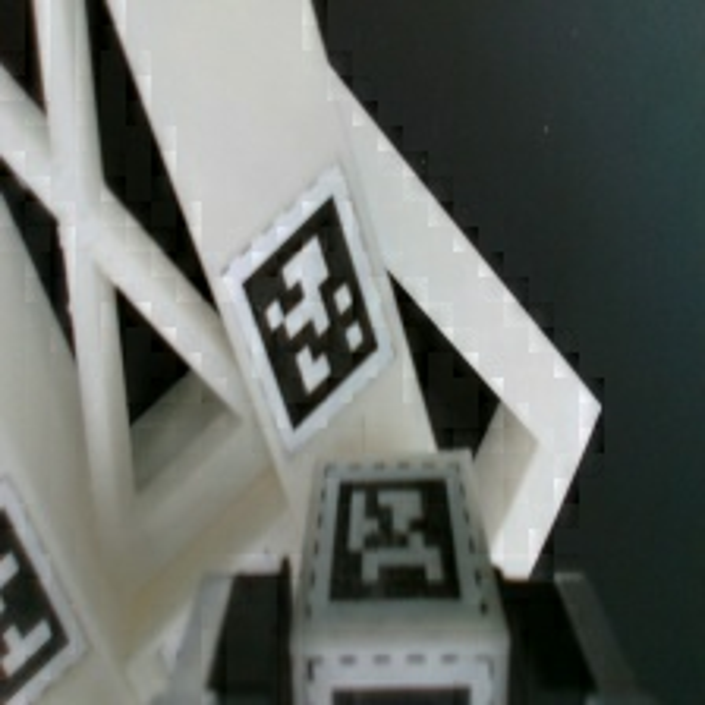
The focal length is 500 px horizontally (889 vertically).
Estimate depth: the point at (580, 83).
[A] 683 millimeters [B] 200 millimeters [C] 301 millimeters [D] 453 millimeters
B
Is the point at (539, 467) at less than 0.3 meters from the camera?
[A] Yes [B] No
A
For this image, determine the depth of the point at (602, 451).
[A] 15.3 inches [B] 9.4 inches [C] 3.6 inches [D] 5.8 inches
B
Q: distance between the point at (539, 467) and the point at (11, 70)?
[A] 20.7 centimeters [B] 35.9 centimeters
A
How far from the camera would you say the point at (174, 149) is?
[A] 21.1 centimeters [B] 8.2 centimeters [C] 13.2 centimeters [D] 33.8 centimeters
C
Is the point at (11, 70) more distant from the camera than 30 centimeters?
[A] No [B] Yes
A
